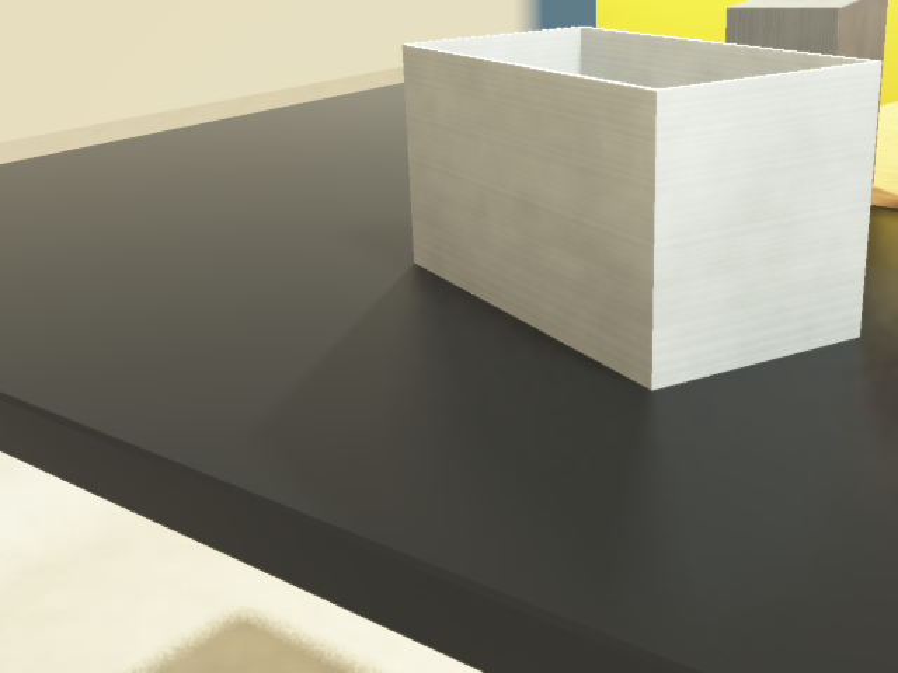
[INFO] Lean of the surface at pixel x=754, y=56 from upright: 0°
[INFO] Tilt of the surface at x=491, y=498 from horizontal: 0°
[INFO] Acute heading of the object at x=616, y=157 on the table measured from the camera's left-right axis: 63°
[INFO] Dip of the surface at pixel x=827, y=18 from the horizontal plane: 90°
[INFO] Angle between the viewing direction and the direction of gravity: 70°
